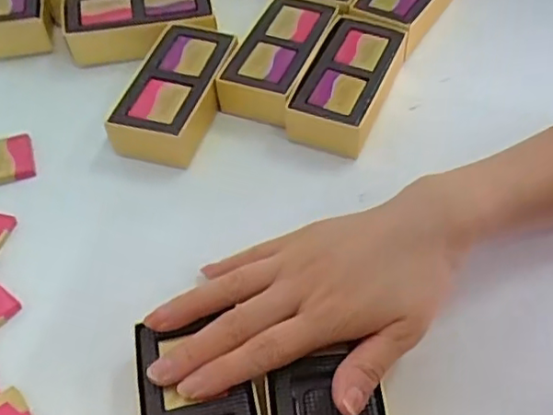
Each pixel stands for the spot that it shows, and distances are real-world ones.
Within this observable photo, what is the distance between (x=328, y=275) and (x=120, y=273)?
0.15 metres

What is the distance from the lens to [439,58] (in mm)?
506

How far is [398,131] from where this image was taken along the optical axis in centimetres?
45.5

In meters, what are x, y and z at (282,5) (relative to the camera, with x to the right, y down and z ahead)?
(0.006, -0.160, 0.496)

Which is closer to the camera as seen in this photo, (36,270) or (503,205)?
(503,205)

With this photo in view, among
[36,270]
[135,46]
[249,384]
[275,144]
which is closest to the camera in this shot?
[249,384]

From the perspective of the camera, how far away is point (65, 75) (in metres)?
0.53

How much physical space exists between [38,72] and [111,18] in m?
0.08

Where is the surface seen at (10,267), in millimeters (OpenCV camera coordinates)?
(-162, 38, 384)

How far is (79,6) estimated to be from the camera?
0.50 m

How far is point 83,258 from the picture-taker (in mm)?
396

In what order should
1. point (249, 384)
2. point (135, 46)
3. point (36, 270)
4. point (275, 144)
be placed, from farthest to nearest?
1. point (135, 46)
2. point (275, 144)
3. point (36, 270)
4. point (249, 384)

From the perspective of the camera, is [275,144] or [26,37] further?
[26,37]

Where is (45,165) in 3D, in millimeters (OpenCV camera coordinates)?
(-159, -28, 437)

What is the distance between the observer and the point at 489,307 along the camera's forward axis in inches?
13.64

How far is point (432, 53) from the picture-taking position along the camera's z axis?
510 millimetres

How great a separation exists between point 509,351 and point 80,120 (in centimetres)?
40.7

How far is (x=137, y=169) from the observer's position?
0.43 m

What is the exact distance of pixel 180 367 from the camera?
0.30 metres

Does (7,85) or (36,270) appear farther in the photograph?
(7,85)

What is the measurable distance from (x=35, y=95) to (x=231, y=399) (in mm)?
352

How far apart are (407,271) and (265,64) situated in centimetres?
21.6

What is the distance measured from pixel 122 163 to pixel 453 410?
278 millimetres
